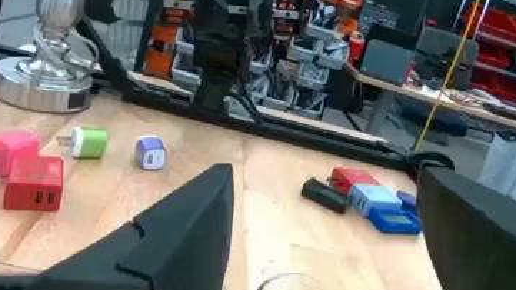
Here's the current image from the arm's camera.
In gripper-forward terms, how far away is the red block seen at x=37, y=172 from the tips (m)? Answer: about 0.254 m
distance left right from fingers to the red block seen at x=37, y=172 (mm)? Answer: left by 220 mm
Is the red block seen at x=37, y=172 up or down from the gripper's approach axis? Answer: down
